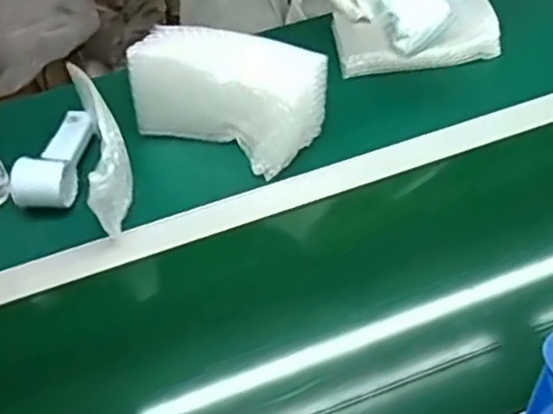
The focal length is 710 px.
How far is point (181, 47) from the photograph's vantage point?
31.58 inches

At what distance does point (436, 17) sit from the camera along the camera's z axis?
801 millimetres

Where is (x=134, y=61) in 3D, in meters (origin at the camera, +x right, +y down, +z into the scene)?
(-0.161, -0.165, 0.804)

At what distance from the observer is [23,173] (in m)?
0.793

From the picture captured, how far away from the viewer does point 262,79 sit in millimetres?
775

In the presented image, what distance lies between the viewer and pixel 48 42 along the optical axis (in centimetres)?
158.8

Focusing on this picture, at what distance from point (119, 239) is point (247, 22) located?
429 mm

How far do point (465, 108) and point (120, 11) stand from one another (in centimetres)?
102.0

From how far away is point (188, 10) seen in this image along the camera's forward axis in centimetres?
111.1

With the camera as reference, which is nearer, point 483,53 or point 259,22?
point 483,53

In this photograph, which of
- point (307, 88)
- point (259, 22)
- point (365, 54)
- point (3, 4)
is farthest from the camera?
point (3, 4)

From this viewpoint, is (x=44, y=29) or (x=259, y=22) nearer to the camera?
(x=259, y=22)

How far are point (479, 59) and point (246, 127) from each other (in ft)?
1.146

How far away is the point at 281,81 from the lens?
77.2 cm

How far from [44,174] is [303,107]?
29.7cm

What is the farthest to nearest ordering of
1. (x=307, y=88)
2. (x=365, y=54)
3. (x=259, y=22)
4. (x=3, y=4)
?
(x=3, y=4) → (x=259, y=22) → (x=365, y=54) → (x=307, y=88)

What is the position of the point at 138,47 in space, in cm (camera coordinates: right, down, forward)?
(-15.6, -18.1, 80.6)

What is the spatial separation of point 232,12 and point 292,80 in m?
0.331

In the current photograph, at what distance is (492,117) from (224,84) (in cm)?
45.8

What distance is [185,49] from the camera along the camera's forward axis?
0.801 metres

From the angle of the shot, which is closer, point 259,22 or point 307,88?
point 307,88

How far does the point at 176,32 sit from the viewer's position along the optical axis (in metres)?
0.828

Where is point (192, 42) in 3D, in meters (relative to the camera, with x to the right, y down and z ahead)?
(-0.096, -0.188, 0.808)
